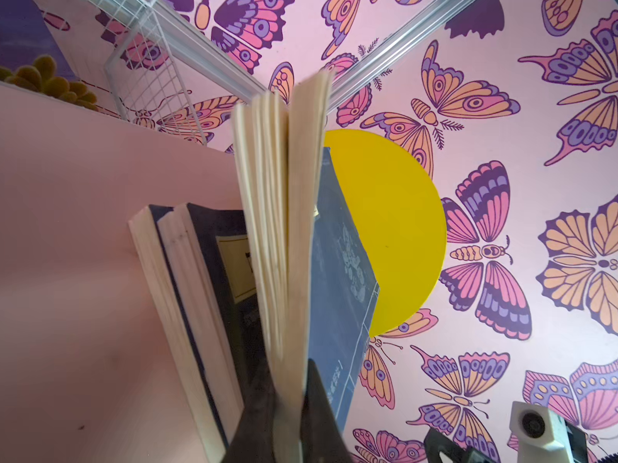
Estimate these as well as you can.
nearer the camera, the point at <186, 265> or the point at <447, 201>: The point at <186, 265>.
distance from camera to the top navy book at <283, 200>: 7.6 centimetres.
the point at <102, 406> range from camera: 7.8 centimetres.
